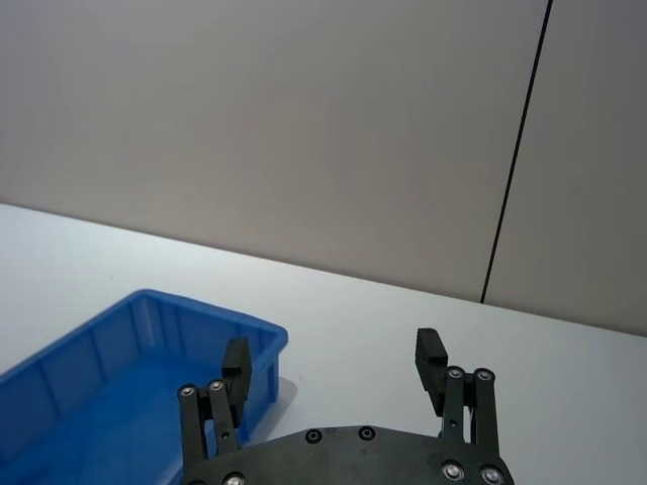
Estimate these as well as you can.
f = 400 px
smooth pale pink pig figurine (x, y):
Not visible.
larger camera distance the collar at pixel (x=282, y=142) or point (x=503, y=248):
Not visible.
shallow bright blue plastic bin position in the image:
(x=187, y=326)
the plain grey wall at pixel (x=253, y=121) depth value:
0.57 m.
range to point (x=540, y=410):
0.38 m.
